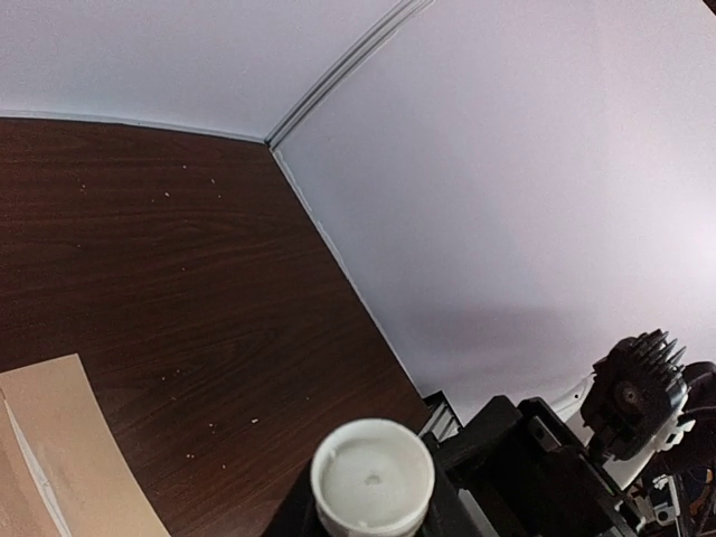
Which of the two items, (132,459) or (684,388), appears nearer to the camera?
(684,388)

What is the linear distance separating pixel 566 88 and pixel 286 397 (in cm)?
70.0

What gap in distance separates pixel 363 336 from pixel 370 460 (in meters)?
0.637

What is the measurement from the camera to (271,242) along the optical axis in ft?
2.125

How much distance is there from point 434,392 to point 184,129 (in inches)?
29.12

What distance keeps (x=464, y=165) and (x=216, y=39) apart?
505mm

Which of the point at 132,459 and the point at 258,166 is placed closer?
the point at 132,459

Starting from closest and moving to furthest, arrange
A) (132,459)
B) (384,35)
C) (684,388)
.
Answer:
(684,388) < (132,459) < (384,35)

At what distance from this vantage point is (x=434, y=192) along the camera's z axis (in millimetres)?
717

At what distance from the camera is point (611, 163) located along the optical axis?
0.551 m

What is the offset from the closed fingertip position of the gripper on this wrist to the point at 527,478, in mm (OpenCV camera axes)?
(84, 53, 78)

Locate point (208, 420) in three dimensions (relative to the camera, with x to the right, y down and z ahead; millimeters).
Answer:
(-181, 159, 384)

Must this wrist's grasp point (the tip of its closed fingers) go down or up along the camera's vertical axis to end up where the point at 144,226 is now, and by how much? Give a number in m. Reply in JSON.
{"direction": "up", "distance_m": 0.127}

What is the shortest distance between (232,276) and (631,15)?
0.858 metres

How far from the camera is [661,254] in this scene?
52.8 cm

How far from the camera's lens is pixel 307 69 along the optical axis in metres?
0.713

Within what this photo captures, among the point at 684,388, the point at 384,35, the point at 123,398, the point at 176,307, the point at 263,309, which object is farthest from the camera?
the point at 384,35

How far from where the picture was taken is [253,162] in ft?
2.421

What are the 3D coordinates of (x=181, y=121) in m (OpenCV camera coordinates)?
(-0.356, -0.303, 0.618)

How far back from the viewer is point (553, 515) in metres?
0.150

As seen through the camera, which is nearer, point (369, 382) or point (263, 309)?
point (263, 309)

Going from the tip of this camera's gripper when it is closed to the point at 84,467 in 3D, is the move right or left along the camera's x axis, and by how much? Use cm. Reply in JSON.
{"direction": "left", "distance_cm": 26.2}

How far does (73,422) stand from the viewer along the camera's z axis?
264 mm

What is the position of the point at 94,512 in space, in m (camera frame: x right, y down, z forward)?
(-0.246, 0.209, 0.232)

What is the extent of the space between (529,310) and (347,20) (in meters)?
0.675

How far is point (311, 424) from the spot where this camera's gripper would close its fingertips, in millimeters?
432

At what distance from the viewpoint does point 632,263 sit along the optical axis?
1.828ft
